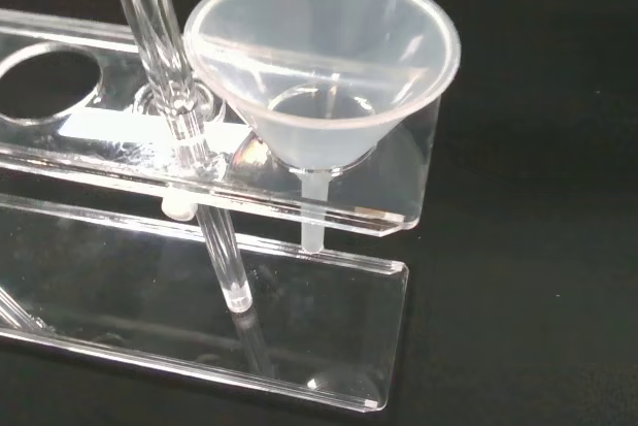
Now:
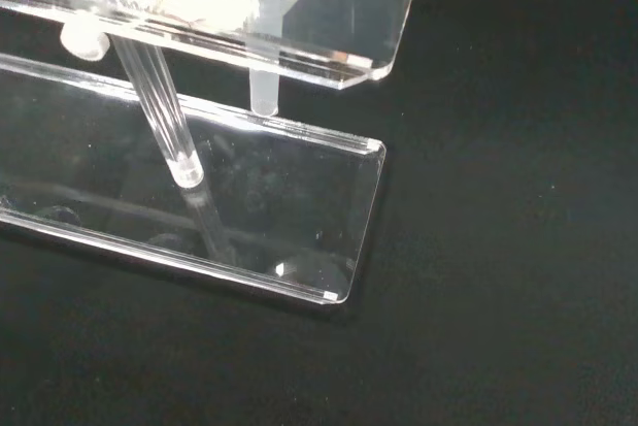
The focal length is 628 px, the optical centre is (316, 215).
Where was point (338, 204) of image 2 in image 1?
[370, 320]
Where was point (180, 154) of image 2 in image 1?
[234, 284]
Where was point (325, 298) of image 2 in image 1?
[366, 406]
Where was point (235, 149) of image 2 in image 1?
[278, 276]
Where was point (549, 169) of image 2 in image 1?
[552, 280]
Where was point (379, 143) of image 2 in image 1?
[402, 265]
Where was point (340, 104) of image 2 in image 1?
hidden
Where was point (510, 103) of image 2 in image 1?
[512, 224]
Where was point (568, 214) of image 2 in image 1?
[573, 319]
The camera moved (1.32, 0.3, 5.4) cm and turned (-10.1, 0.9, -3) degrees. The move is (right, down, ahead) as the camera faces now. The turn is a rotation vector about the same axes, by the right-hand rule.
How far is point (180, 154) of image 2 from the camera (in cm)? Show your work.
Match in image 1: (234, 284)
Lens distortion: small
Corrected for the turn = (234, 284) rotated by (10.1, -0.9, 3) degrees = (224, 168)
Disparity in x = 224 - 180 = 44 px
Pixels from centre = 224 - 316 = -92 px
Depth = (focal length * move right - pixels from centre * move ahead) / disparity = (628 * 1.32 - (-92) * 5.4) / 44 = (828.96 - (-496.8)) / 44 = 1325.76 / 44 = 30.1 cm
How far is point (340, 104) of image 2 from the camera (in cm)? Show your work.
Match in image 1: hidden, so can't triangulate
Estimated depth ≈ 36.6 cm
